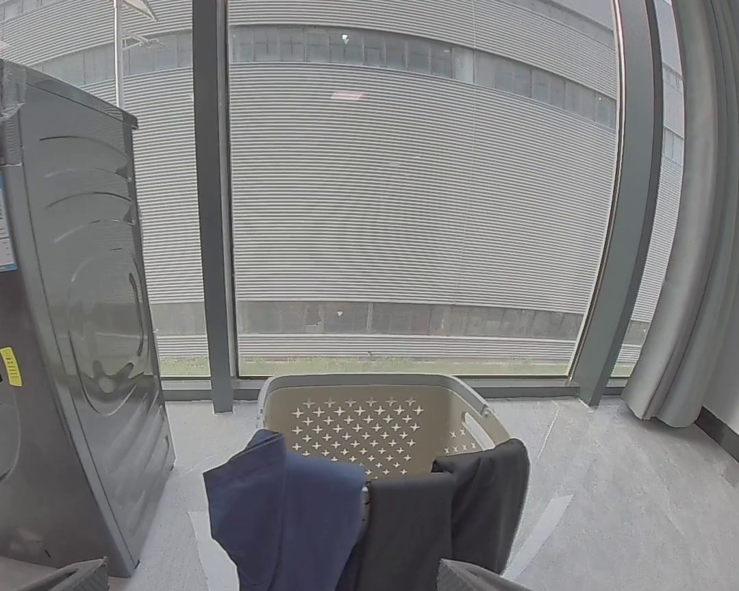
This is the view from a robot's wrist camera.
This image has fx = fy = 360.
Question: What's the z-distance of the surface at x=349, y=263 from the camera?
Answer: The z-distance from the camera to the surface at x=349, y=263 is 120.5 centimeters.

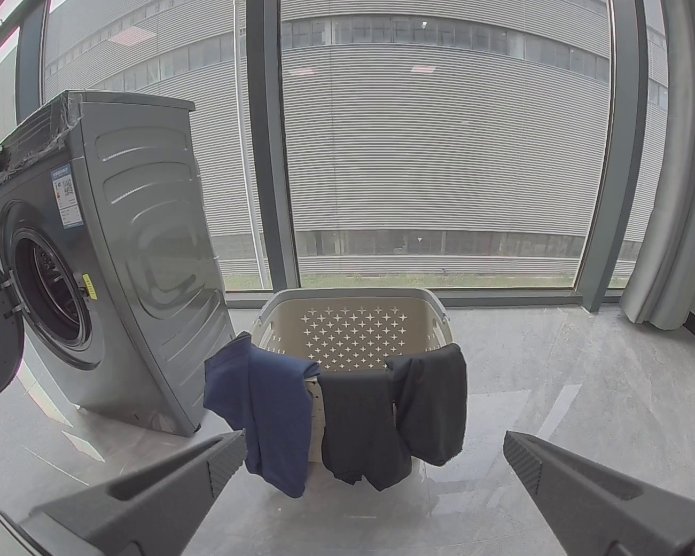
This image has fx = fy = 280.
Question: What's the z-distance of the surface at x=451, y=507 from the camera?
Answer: The z-distance from the camera to the surface at x=451, y=507 is 45.8 centimeters.

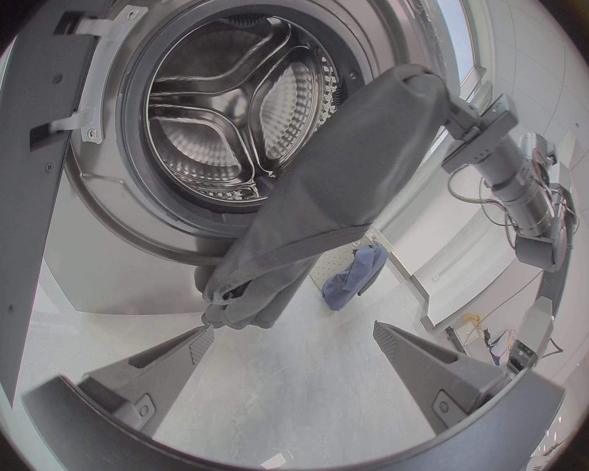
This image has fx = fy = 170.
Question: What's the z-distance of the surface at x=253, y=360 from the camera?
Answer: The z-distance from the camera to the surface at x=253, y=360 is 39.8 centimeters.

